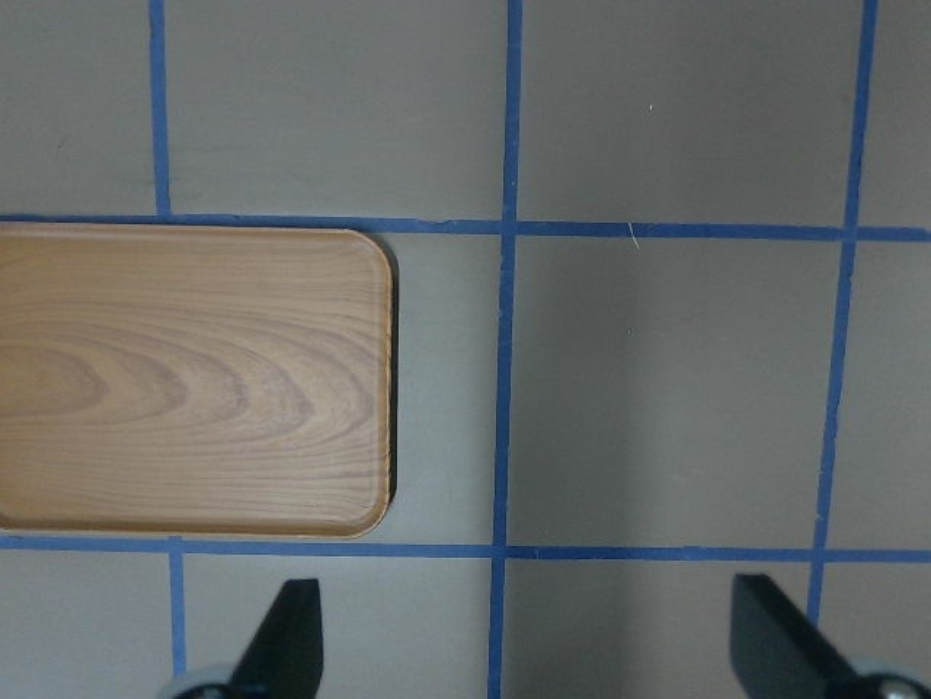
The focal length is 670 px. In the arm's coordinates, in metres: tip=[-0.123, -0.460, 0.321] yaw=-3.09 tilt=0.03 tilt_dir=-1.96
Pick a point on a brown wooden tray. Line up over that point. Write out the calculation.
Brown wooden tray: pixel (195, 374)
Where the gripper would land: (483, 392)
Gap right in the image ≈ -0.208 m
Gap up in the image ≈ 0.018 m
Image right, in the arm's axes = (cos(yaw), sin(yaw)) = (cos(-3.09), sin(-3.09)) = (-0.999, -0.052)
Image up, in the arm's axes = (-sin(yaw), cos(yaw)) = (0.052, -0.999)
Move = gap right · image right + gap up · image up = -0.208 · (-0.999, -0.052) + 0.018 · (0.052, -0.999) = (0.209, -0.007) m
Target = tip + move = (-0.123, -0.460) + (0.209, -0.007) = (0.086, -0.467) m
Distance to move = √(0.209² + (-0.007)²) = 0.209 m
Lined up already (within 0.02 m)? 0.209 ≥ 0.02, so no
